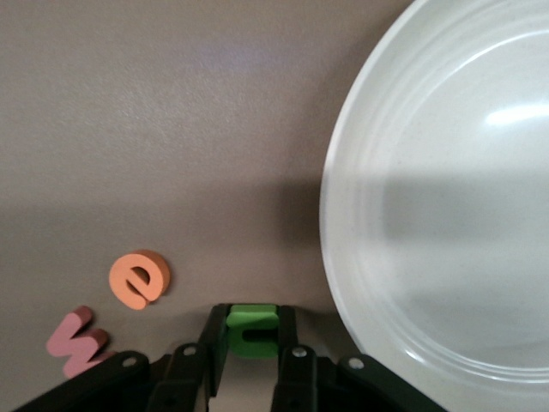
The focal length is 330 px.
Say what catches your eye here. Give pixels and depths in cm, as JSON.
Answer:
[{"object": "beige plate", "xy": [429, 215], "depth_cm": 14.2}]

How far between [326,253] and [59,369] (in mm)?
150

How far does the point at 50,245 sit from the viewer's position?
157mm

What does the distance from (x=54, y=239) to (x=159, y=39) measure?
0.345 feet

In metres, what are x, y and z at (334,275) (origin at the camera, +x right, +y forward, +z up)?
(0.022, 0.126, -0.026)

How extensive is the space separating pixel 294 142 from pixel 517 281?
0.116 meters

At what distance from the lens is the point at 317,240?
0.494 ft

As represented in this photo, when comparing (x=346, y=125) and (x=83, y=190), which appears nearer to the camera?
(x=346, y=125)

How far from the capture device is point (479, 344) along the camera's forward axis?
149 mm

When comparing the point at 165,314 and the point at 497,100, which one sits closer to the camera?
the point at 497,100

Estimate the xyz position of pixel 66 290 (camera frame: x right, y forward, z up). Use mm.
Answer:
(-102, 160, -40)

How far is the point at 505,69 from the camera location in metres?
0.132

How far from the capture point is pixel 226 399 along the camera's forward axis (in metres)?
0.165

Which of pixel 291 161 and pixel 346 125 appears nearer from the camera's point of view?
pixel 346 125

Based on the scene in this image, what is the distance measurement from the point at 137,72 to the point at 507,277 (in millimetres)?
186

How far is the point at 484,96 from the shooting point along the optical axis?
0.441ft

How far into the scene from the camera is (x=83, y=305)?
16.1 centimetres

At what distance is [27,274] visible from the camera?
0.160m
